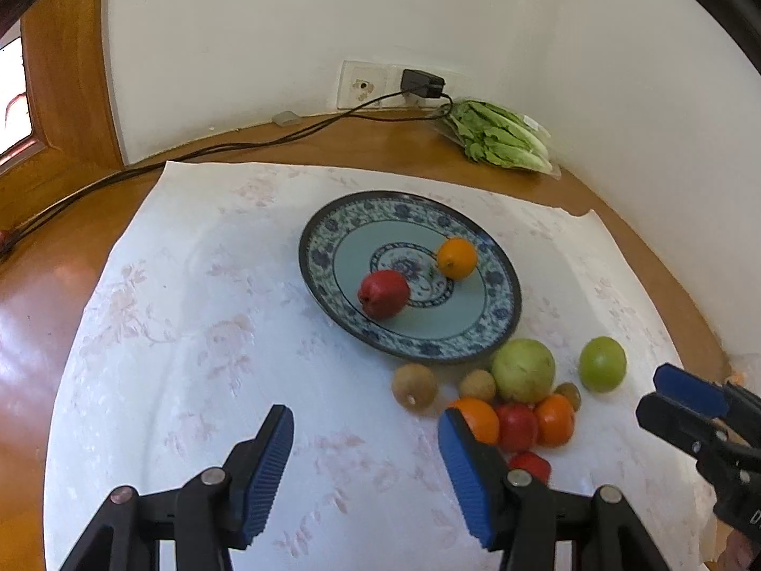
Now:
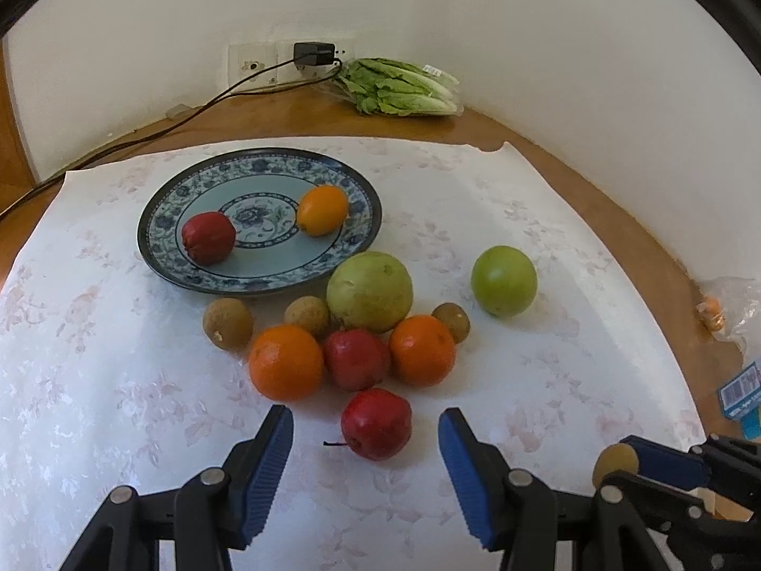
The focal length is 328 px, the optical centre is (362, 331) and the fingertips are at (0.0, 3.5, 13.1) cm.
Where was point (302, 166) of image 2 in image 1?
[442, 221]
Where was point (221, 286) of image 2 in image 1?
[400, 346]
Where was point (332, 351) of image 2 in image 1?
[505, 422]
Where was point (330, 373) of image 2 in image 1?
[501, 438]
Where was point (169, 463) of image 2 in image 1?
[359, 511]
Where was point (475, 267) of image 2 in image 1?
[584, 351]
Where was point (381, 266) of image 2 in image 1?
[544, 358]
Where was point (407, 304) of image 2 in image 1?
[551, 387]
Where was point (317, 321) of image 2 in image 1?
[491, 394]
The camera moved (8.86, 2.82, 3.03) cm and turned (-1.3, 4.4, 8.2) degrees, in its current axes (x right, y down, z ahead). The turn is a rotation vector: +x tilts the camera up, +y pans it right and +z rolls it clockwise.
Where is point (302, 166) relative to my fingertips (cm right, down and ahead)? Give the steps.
Match in image 1: (442, 221)
Lens distortion: too large to triangulate
Depth ≈ 25.5 cm
Right of the camera ≈ -5.2 cm
Down from the camera ≈ -14.2 cm
Offset = (right, down, depth) − fingertips = (-5.2, -14.2, 25.5) − (0.0, 3.5, 13.1) = (-5.2, -17.7, 12.4) cm
Would the fingertips close on that exact spot? no
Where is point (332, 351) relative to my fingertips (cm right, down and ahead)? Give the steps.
Match in image 1: (505, 422)
Lens distortion: too large to triangulate
Depth ≈ 14.5 cm
Right of the camera = (x − centre x) × depth ÷ focal length = (332 − 362) × 14.5 ÷ 328 = -1.3 cm
Down from the camera = (y − centre y) × depth ÷ focal length = (351 − 331) × 14.5 ÷ 328 = 0.9 cm
Offset = (right, down, depth) − fingertips = (-1.3, 0.9, 14.5) − (0.0, 3.5, 13.1) = (-1.3, -2.6, 1.4) cm
Would the fingertips close on that exact spot? no
